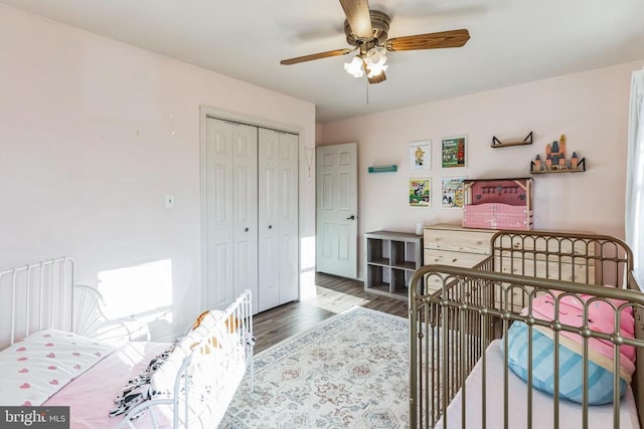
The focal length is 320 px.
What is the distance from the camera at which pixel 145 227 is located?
8.48 ft

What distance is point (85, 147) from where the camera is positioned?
7.43ft

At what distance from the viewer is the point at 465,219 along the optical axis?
3486mm

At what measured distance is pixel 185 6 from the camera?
196 centimetres

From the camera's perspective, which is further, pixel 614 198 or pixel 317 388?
pixel 614 198

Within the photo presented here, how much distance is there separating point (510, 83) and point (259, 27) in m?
2.64

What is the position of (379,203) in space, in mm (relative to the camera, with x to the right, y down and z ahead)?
(818, -156, 4523)

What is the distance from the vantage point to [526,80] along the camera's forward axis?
3.24 metres

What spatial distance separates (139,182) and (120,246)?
518 millimetres

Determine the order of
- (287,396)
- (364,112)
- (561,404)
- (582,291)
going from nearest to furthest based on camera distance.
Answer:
(582,291)
(561,404)
(287,396)
(364,112)

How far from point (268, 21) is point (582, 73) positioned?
296 cm

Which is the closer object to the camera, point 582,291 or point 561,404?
point 582,291

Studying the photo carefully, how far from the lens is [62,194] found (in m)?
2.18

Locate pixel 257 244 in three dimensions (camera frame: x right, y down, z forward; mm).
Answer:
(-705, 328, 3479)

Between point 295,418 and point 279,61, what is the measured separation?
8.77ft

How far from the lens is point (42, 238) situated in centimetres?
210

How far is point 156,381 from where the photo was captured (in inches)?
48.2

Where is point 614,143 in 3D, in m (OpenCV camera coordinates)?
(2.66, -0.65, 2.91)

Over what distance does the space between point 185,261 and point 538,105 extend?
12.4 feet

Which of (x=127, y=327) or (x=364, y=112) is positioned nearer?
(x=127, y=327)

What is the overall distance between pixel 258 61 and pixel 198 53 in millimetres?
477

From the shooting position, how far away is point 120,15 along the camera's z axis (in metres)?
2.06

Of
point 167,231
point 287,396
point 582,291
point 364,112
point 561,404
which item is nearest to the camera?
point 582,291
